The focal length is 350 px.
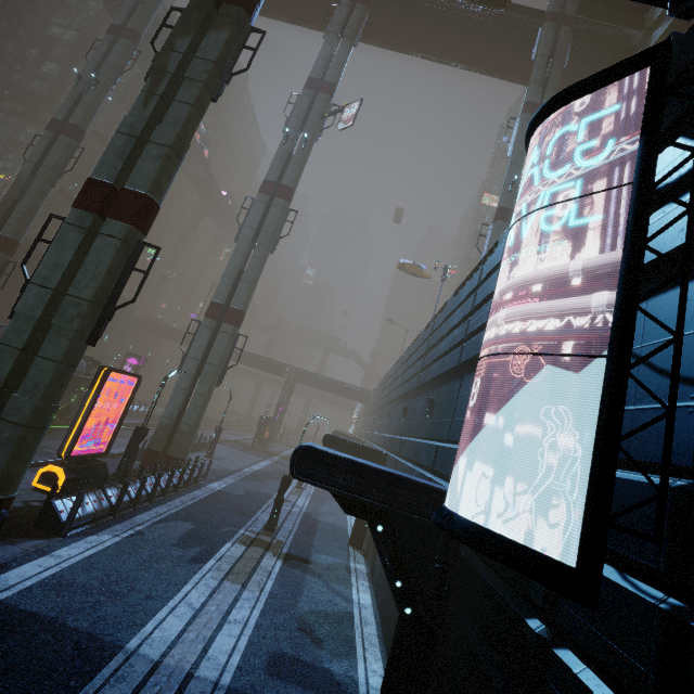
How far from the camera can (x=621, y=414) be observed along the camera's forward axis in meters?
3.34

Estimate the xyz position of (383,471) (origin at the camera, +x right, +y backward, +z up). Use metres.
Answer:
(0.72, -6.90, -2.47)

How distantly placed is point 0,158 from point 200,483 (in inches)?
2184

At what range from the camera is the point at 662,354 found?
12.3 feet

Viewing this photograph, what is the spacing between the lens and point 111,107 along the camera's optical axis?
4500 centimetres

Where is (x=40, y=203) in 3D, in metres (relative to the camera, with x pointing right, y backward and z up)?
(-20.19, -22.88, 9.47)

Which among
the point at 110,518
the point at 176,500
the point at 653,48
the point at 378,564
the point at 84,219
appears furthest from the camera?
the point at 176,500

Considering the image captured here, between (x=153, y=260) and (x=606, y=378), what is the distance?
11283mm

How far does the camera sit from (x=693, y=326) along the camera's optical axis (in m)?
3.48

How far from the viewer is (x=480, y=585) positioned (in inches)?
216

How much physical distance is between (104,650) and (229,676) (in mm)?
2501

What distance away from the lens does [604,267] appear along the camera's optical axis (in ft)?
16.4

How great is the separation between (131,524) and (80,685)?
23.4 feet

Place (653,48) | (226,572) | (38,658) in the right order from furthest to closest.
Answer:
(226,572) > (38,658) > (653,48)

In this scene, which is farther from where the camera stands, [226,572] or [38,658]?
[226,572]

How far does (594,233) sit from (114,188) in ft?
41.4

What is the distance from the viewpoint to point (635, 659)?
9.27 feet

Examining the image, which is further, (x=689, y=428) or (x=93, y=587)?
(x=93, y=587)

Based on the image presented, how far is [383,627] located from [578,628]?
9302 millimetres

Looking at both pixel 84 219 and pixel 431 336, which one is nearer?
pixel 84 219

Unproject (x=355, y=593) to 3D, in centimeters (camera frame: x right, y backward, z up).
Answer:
(30, -1264, -899)

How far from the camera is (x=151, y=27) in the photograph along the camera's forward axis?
4009 centimetres

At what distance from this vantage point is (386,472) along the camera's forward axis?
6.89 m
